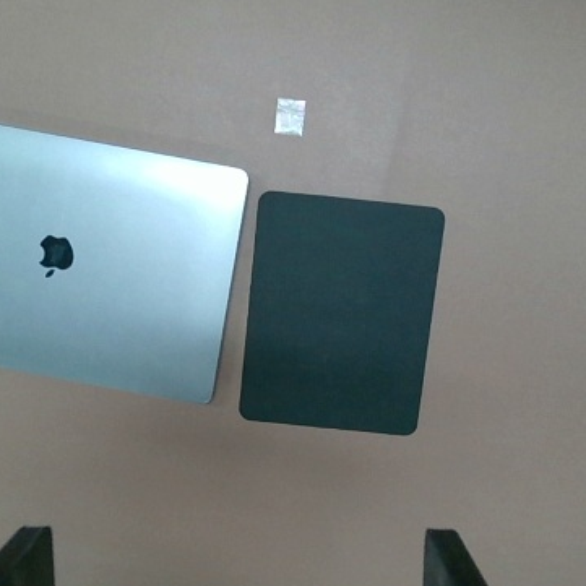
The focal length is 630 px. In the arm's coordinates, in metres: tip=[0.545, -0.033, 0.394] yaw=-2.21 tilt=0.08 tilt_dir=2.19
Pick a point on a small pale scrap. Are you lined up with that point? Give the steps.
Small pale scrap: pixel (288, 117)
Spot straight below the gripper: (279, 301)
Offset right in the image ≈ 0.010 m
Offset up in the image ≈ 0.159 m
Image right, in the arm's axes = (cos(yaw), sin(yaw)) = (cos(-2.21), sin(-2.21)) = (-0.597, -0.803)
Image up, in the arm's axes = (-sin(yaw), cos(yaw)) = (0.803, -0.597)
Move = offset right * image right + offset up * image up = 0.010 * (-0.597, -0.803) + 0.159 * (0.803, -0.597) = (0.122, -0.103) m
New position = tip + move = (0.545, -0.033) + (0.122, -0.103) = (0.667, -0.136) m
Distance to move = sqrt(0.122^2 + (-0.103)^2) = 0.160 m
Lined up (within 0.02 m)? 0.160 >= 0.02, so no
